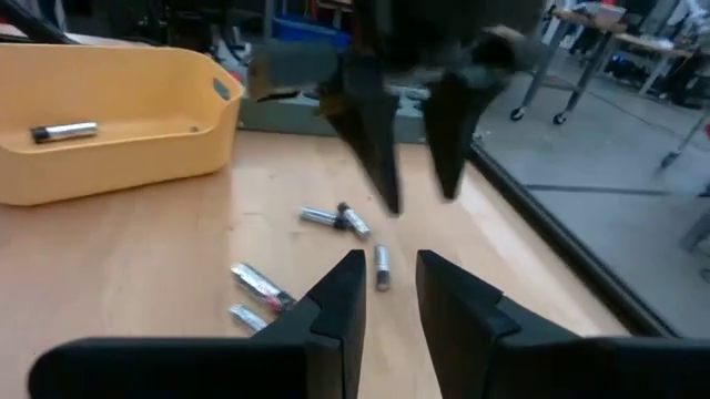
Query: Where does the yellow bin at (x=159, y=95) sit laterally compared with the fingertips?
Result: 221 millimeters to the left
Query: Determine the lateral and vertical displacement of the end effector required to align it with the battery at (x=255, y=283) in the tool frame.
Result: 77 millimeters to the left, 78 millimeters down
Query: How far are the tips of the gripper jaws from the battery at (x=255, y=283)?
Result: 153 millimeters
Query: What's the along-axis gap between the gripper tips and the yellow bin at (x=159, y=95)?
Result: 300 millimeters
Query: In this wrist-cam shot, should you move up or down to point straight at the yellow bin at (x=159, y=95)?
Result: up
